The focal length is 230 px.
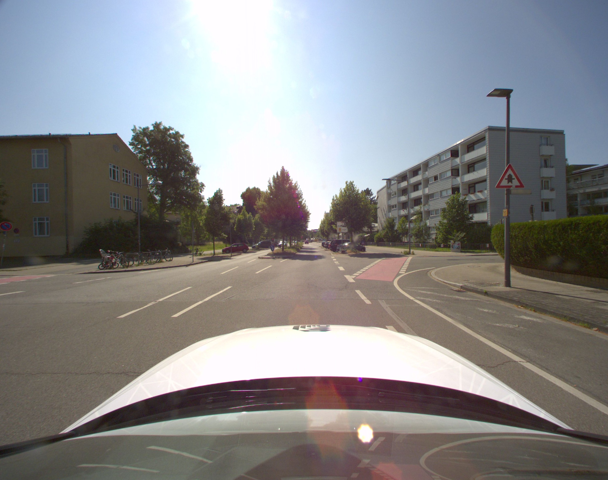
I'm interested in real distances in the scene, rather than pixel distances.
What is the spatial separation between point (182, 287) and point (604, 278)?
12237mm

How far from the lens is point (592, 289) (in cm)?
603

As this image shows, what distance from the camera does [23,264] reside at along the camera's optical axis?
17.9m

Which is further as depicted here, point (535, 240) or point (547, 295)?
point (535, 240)

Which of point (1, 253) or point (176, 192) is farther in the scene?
point (176, 192)

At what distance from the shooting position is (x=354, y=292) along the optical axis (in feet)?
21.6

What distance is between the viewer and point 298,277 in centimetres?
920

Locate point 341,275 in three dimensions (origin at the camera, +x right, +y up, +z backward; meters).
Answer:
(1.42, -1.55, -9.60)

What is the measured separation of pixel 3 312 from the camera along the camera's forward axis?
5195 millimetres

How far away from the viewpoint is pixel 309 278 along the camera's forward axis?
8.91m

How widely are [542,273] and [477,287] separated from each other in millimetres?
3082

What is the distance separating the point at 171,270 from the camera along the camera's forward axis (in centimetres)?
1283

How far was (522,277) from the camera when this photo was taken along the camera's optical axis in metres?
8.05

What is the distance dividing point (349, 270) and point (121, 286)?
9220mm

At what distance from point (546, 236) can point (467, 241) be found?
19.4 m

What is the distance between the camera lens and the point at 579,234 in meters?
6.21

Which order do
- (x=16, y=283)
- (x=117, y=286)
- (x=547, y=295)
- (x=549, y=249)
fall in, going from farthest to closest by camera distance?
(x=16, y=283) → (x=117, y=286) → (x=549, y=249) → (x=547, y=295)

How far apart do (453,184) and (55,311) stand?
39057mm

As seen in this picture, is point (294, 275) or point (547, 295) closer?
point (547, 295)

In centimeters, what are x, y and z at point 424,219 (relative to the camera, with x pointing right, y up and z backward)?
(1974, 318, -3865)

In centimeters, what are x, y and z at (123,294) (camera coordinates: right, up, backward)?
(-547, -164, -675)

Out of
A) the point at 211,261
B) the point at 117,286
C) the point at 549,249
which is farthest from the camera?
the point at 211,261

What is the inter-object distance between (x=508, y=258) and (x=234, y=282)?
35.3ft
